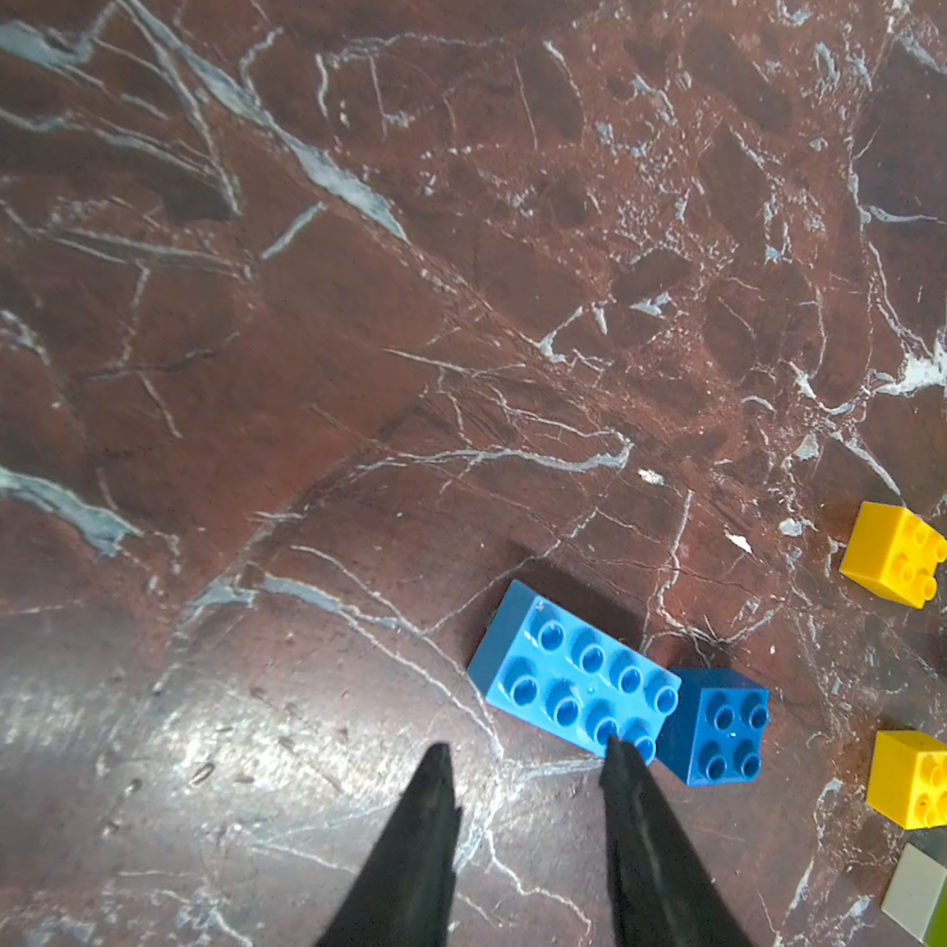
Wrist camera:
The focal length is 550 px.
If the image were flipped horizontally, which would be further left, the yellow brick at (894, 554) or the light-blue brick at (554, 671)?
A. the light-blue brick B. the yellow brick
B
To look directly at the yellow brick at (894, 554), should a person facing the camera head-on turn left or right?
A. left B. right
A
